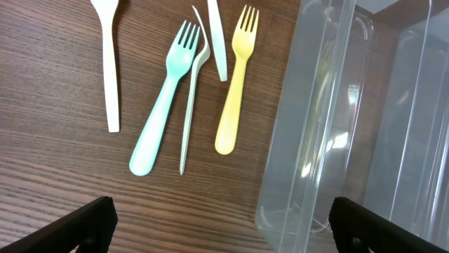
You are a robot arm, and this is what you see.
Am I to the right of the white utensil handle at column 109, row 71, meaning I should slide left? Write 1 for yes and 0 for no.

1

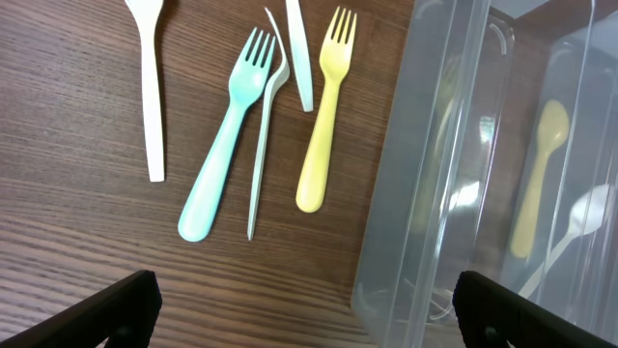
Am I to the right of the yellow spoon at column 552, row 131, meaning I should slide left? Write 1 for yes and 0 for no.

0

